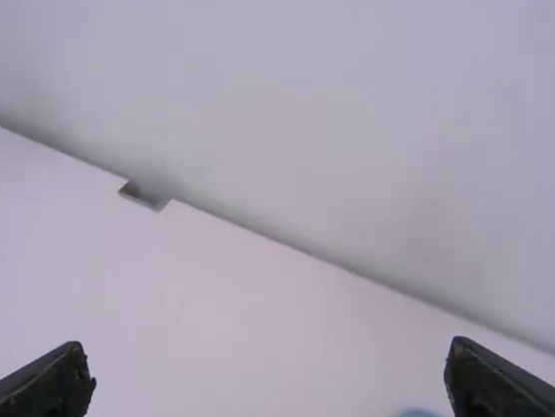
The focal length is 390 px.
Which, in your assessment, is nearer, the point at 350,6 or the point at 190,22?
the point at 350,6

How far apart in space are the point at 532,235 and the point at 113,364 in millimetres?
446

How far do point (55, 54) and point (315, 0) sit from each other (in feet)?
1.08

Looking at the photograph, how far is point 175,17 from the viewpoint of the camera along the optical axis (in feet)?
1.29

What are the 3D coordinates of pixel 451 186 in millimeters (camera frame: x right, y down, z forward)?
(182, -23, 416)

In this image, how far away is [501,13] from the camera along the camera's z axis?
32.0cm

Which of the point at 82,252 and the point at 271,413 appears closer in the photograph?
the point at 271,413

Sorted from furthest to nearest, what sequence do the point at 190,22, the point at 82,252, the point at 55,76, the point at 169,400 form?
the point at 55,76
the point at 82,252
the point at 190,22
the point at 169,400

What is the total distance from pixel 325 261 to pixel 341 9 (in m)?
0.31

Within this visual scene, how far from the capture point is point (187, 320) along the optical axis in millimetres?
402

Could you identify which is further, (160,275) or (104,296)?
(160,275)

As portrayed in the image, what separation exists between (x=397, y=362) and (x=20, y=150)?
552mm

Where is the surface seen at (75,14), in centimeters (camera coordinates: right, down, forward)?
(-22.4, -21.5, 42.6)

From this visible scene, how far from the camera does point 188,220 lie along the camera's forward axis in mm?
501

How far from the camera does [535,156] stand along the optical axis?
0.38 metres

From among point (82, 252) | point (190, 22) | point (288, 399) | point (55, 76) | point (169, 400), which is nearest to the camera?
point (169, 400)

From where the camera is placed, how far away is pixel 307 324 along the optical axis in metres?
0.43

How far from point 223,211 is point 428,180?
266 mm

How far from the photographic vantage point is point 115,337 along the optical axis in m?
0.37

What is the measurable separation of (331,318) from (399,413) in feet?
0.38

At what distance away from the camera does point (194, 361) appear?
0.37 m

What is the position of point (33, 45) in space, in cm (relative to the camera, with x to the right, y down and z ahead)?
(-30.1, -20.1, 47.2)

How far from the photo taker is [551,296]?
457mm
